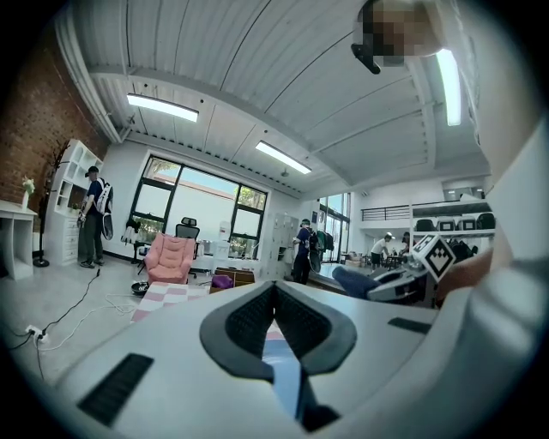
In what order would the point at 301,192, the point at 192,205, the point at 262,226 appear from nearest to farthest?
the point at 192,205, the point at 262,226, the point at 301,192

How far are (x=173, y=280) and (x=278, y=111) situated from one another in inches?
109.46

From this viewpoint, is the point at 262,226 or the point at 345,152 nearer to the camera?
the point at 345,152

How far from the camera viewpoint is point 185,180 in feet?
9.859

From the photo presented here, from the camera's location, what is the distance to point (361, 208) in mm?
5093

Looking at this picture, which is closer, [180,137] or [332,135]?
[332,135]

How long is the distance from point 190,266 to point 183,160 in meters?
2.696

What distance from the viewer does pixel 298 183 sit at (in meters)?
3.961

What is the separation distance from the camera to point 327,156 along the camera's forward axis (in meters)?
2.476

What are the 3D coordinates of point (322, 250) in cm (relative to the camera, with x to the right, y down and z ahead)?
(195.3, 126.3, 487.5)

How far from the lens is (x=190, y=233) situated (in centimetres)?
255.7

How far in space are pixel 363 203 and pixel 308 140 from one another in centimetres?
444.1

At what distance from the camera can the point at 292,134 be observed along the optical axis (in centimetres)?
196.5

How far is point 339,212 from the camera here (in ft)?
17.161

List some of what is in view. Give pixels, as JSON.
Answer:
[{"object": "plate", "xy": [282, 377]}]

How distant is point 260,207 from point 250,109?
290.9 centimetres

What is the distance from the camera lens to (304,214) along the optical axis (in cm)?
479.3

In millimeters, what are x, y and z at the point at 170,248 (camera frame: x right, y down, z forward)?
(-1647, 467, 1722)
